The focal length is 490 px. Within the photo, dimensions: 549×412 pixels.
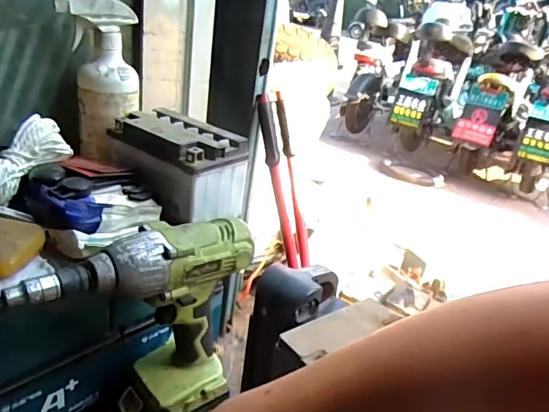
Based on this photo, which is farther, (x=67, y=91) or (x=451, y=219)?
(x=451, y=219)

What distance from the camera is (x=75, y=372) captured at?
1.639 feet

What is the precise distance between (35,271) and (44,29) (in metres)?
0.29

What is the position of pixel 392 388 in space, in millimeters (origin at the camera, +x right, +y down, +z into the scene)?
(53, 82, 224)

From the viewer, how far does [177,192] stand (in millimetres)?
512

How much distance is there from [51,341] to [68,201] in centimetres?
14.0

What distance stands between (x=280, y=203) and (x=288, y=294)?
9.73 inches

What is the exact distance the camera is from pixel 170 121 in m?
0.57

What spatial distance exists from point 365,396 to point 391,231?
1.51 metres

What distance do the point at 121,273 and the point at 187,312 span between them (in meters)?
0.10

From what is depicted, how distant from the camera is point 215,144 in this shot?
1.689 feet

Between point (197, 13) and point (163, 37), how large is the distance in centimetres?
9.6

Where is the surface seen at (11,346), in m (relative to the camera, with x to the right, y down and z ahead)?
(-0.235, 0.125, 0.426)

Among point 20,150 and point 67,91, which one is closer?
point 20,150

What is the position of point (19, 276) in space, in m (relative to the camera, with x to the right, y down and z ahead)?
(-0.220, 0.061, 0.414)

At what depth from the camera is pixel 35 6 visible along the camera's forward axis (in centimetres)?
53.2

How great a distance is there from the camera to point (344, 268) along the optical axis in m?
1.14

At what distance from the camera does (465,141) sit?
2657 mm

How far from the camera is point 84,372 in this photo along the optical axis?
50.9cm

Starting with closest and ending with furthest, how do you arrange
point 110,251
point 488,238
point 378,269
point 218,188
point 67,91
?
point 110,251 → point 218,188 → point 67,91 → point 378,269 → point 488,238

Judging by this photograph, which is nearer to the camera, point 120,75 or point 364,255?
point 120,75

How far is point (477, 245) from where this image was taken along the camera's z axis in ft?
5.92

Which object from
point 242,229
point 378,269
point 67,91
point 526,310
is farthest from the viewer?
point 378,269
